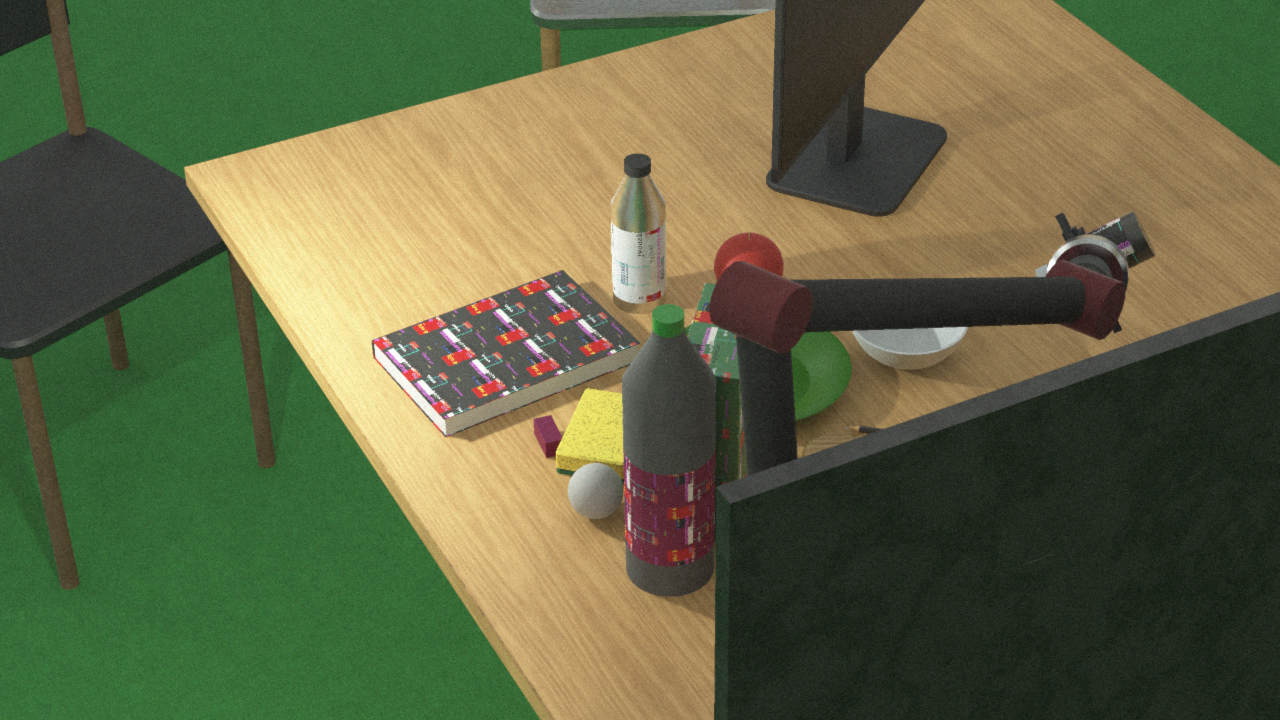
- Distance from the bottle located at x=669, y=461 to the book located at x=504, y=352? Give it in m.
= 0.43
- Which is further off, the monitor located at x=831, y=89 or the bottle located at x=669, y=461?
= monitor
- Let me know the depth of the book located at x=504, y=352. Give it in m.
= 2.58
